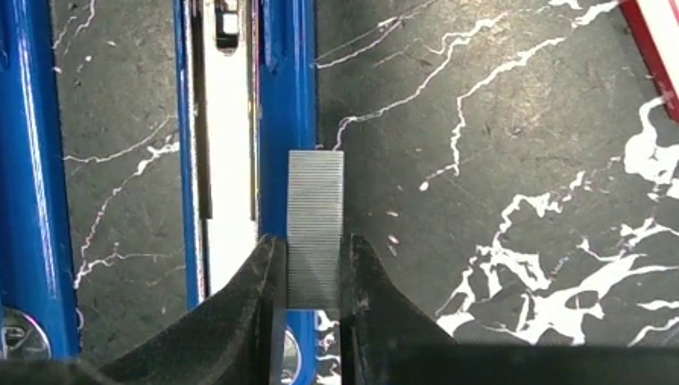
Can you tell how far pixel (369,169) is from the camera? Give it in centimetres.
Approx. 17.8 cm

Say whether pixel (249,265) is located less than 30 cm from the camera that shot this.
Yes

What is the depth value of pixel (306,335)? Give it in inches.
Approx. 7.3 in

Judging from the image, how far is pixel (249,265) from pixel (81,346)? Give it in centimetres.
Approx. 10.7 cm

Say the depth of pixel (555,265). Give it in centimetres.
Approx. 18.6 cm

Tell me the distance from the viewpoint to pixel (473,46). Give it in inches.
Approx. 6.5 in

